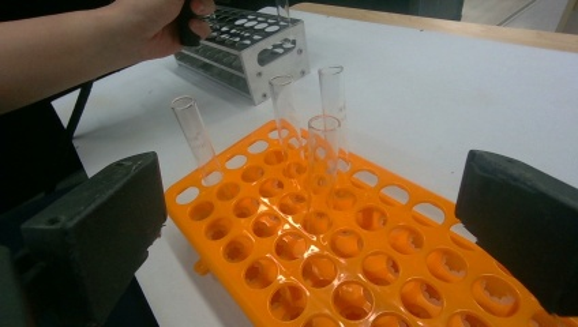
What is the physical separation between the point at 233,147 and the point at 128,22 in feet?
0.641

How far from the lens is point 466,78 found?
345 millimetres

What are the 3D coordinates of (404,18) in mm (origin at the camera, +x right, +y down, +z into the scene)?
(221, -277, 562)

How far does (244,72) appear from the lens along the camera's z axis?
0.359 metres

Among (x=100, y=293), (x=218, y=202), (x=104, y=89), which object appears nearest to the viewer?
(x=100, y=293)

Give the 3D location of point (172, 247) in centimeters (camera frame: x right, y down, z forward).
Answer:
(-9.6, 7.0, 24.5)

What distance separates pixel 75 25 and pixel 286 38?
0.232m

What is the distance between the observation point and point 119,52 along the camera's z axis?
0.328 meters

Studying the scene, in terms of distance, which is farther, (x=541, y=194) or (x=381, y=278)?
(x=381, y=278)

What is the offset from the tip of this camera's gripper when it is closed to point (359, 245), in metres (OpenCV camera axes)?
(0.031, 0.040, 0.054)

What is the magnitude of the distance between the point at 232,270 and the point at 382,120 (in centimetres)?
22.8

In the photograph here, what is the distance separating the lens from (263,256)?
16.7 cm

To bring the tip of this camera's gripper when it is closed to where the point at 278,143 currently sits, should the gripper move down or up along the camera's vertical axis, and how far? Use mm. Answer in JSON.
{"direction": "up", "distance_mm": 22}

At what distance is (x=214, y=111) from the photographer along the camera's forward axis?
0.397 metres

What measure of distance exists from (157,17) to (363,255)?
1.034 feet

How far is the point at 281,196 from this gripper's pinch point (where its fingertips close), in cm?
8.8

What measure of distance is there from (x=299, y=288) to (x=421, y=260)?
6.4 centimetres

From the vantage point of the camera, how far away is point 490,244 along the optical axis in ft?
0.253

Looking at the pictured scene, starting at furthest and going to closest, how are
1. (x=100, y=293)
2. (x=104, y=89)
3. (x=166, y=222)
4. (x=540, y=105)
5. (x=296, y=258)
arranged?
1. (x=104, y=89)
2. (x=540, y=105)
3. (x=166, y=222)
4. (x=296, y=258)
5. (x=100, y=293)

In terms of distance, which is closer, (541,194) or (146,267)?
(541,194)

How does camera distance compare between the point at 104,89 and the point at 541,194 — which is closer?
the point at 541,194

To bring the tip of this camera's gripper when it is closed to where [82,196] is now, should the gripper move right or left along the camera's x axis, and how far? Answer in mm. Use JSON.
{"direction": "left", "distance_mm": 52}

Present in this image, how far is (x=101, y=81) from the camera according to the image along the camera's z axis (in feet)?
1.808

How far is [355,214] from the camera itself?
0.579 ft

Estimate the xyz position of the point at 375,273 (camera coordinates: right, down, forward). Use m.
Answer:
(0.045, 0.057, 0.154)

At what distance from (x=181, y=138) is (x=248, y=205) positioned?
0.199m

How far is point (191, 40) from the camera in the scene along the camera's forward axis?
1.184ft
